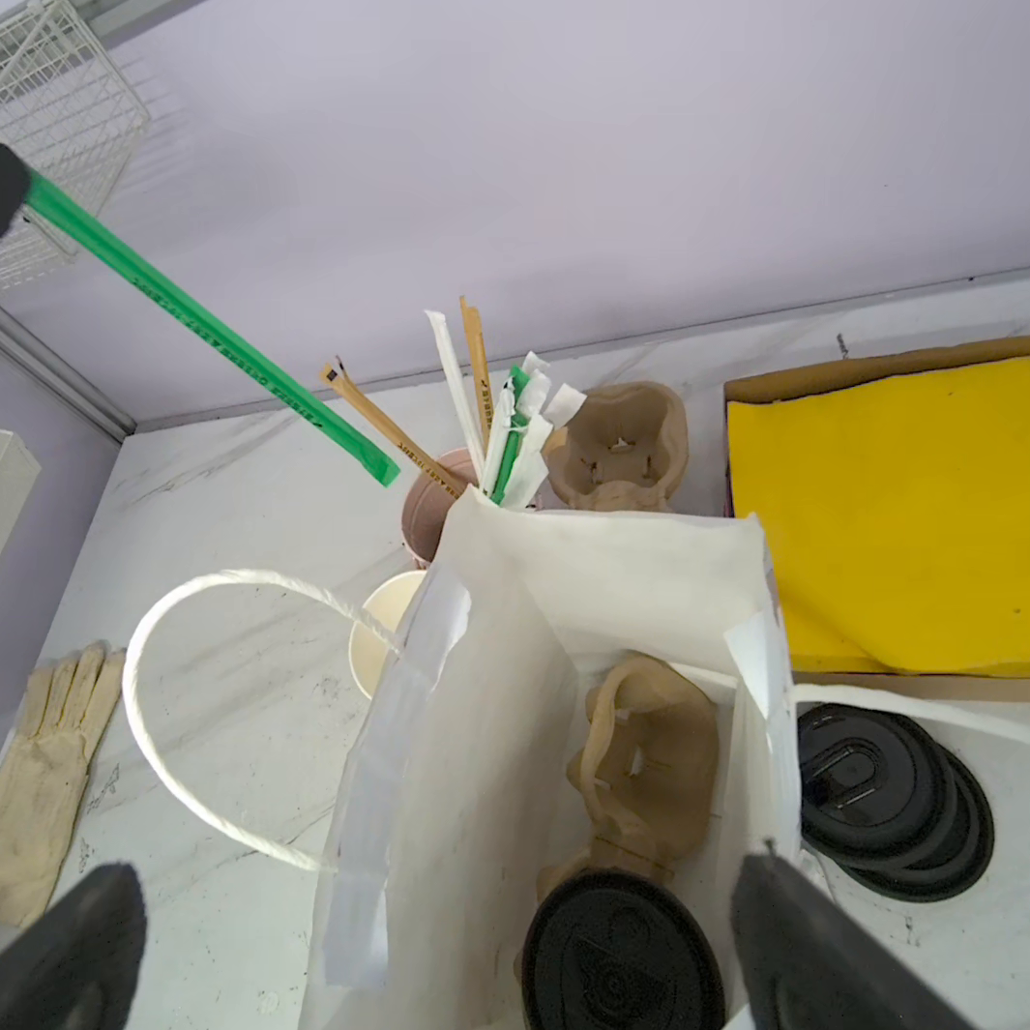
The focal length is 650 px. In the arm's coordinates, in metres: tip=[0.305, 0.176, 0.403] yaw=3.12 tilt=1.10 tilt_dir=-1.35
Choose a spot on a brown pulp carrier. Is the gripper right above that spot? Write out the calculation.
Brown pulp carrier: pixel (647, 751)
Spot straight below the gripper: (668, 944)
Error right in the image ≈ -0.006 m
Error up in the image ≈ 0.106 m
Image right, in the arm's axes = (cos(yaw), sin(yaw)) = (cos(3.12), sin(3.12)) = (-1.000, 0.022)
Image up, in the arm's axes = (-sin(yaw), cos(yaw)) = (-0.022, -1.000)
Move = error right × image right + error up × image up = -0.006 × (-1.000, 0.022) + 0.106 × (-0.022, -1.000) = (0.004, -0.106) m
Goal = tip + move = (0.305, 0.176) + (0.004, -0.106) = (0.309, 0.070) m
Distance to move = √(0.004² + (-0.106)²) = 0.106 m
Lined up (within 0.02 m)? 0.106 ≥ 0.02, so no
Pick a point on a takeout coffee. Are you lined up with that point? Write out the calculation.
Takeout coffee: pixel (617, 984)
Spot straight below the gripper: (668, 944)
Error right in the image ≈ -0.024 m
Error up in the image ≈ -0.014 m
Image right, in the arm's axes = (cos(yaw), sin(yaw)) = (cos(3.12), sin(3.12)) = (-1.000, 0.022)
Image up, in the arm's axes = (-sin(yaw), cos(yaw)) = (-0.022, -1.000)
Move = error right × image right + error up × image up = -0.024 × (-1.000, 0.022) + (-0.014) × (-0.022, -1.000) = (0.024, 0.013) m
Goal = tip + move = (0.305, 0.176) + (0.024, 0.013) = (0.329, 0.189) m
Distance to move = √(0.024² + 0.013²) = 0.027 m
Lined up (within 0.02 m)? 0.027 ≥ 0.02, so no
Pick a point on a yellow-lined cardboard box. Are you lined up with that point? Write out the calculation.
Yellow-lined cardboard box: pixel (940, 520)
Spot straight below the gripper: (668, 944)
Error right in the image ≈ 0.195 m
Error up in the image ≈ 0.210 m
Image right, in the arm's axes = (cos(yaw), sin(yaw)) = (cos(3.12), sin(3.12)) = (-1.000, 0.022)
Image up, in the arm's axes = (-sin(yaw), cos(yaw)) = (-0.022, -1.000)
Move = error right × image right + error up × image up = 0.195 × (-1.000, 0.022) + 0.210 × (-0.022, -1.000) = (-0.200, -0.206) m
Goal = tip + move = (0.305, 0.176) + (-0.200, -0.206) = (0.105, -0.030) m
Distance to move = √((-0.200)² + (-0.206)²) = 0.287 m
Lined up (within 0.02 m)? 0.287 ≥ 0.02, so no
